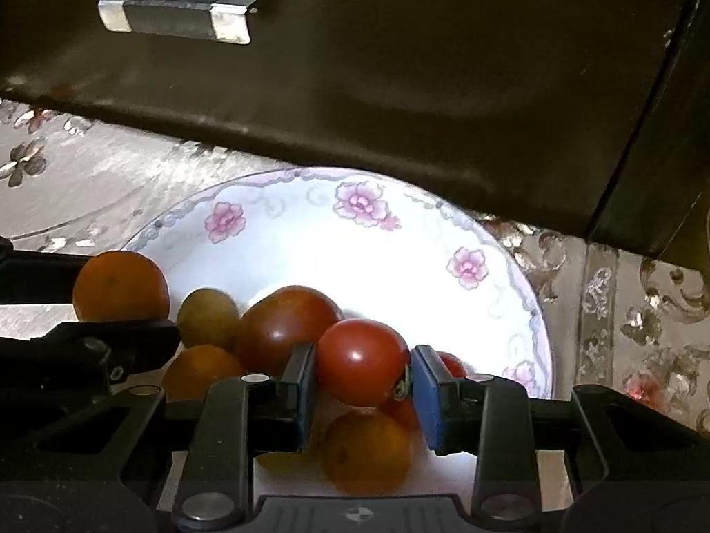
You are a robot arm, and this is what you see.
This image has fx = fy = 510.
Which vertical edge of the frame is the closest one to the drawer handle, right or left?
left
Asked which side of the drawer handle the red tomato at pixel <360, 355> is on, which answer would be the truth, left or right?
right
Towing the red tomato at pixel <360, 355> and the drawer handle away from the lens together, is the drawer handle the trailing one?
no
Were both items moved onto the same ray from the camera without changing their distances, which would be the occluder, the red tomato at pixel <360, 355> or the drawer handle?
the red tomato
